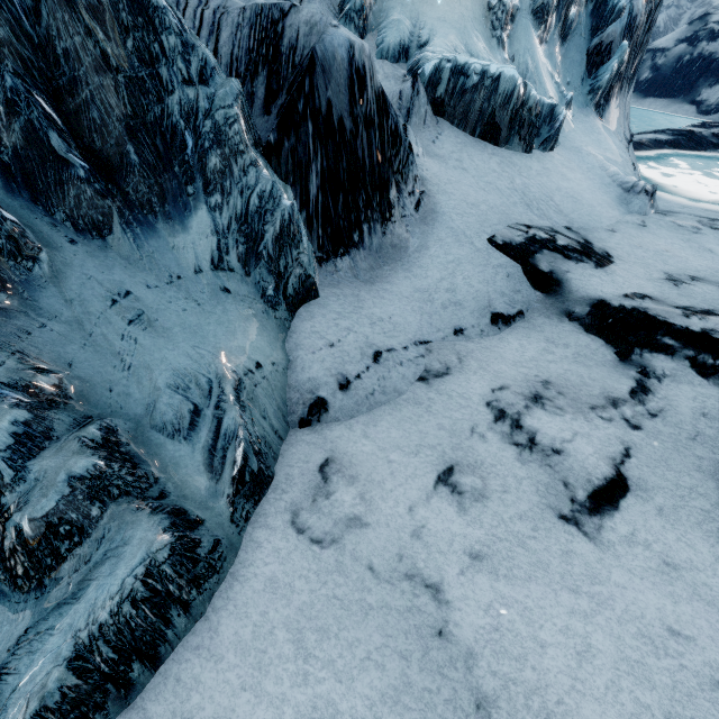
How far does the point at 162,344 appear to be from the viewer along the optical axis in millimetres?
3279

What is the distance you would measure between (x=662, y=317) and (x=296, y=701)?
21.6ft

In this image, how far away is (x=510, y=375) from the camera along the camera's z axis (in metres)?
4.84

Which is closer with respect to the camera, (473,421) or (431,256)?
(473,421)

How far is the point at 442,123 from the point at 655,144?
57.9ft

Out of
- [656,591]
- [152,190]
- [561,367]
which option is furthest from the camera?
[561,367]

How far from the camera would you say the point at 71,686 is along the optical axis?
2.13 m

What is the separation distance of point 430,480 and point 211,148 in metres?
4.12

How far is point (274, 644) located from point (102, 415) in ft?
7.26

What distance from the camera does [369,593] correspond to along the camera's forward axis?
3002 mm

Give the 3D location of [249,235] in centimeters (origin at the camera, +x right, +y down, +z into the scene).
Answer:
(-122, -138, 400)

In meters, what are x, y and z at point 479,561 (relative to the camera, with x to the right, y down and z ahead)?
(1.06, 1.79, 3.19)

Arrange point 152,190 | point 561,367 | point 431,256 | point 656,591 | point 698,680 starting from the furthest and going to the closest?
1. point 431,256
2. point 561,367
3. point 152,190
4. point 656,591
5. point 698,680

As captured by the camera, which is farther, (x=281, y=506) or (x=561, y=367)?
(x=561, y=367)

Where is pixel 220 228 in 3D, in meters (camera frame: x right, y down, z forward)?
(-1.50, -1.42, 3.90)

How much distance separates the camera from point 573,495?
3.63 metres

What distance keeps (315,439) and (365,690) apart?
2134mm

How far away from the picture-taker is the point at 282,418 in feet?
13.2

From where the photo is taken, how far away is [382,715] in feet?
8.19

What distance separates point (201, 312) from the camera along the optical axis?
365 cm

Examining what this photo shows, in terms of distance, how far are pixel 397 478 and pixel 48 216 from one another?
159 inches

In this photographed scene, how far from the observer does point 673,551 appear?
132 inches
